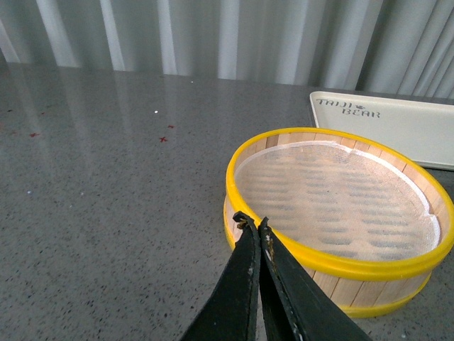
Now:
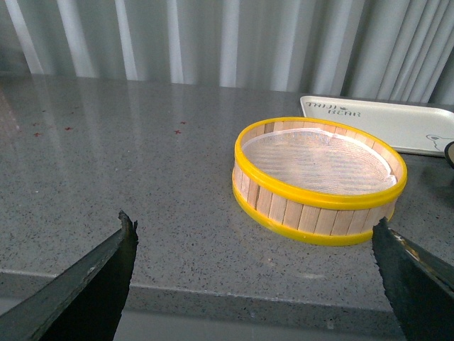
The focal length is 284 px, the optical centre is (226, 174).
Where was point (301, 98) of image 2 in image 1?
[311, 94]
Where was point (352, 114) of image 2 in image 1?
[371, 114]
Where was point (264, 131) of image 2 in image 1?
[266, 146]
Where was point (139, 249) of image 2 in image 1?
[92, 324]
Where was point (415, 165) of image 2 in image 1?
[450, 184]
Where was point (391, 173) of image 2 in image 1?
[431, 211]
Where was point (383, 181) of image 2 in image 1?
[418, 219]
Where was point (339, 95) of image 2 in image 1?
[354, 89]
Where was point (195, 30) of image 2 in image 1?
[189, 14]
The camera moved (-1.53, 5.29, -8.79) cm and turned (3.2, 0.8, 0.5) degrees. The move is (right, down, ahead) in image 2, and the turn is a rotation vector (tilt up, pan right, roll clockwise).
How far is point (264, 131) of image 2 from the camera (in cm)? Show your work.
In image 1: (266, 146)
Lens distortion: small
Corrected for the turn = (266, 146) rotated by (-3.2, -0.8, -0.5) degrees = (262, 162)
Shift in y = 162 - 131 = 31 px
Pixels from centre = 162 - 174 = -12 px
Depth = (focal length * move down - pixels from centre * move ahead) / shift = (284 * 5.29 - (-12) * (-8.79)) / 31 = (1502.36 - 105.48) / 31 = 1396.88 / 31 = 45.1 cm
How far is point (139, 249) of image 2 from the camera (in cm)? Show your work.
In image 1: (92, 324)
Lens distortion: small
Corrected for the turn = (92, 324) rotated by (-3.2, -0.8, -0.5) degrees = (84, 347)
Shift in y = 347 - 249 = 98 px
Pixels from centre = 347 - 174 = 173 px
Depth = (focal length * move down - pixels from centre * move ahead) / shift = (284 * 5.29 - 173 * (-8.79)) / 98 = (1502.36 - (-1520.67)) / 98 = 3023.03 / 98 = 30.8 cm
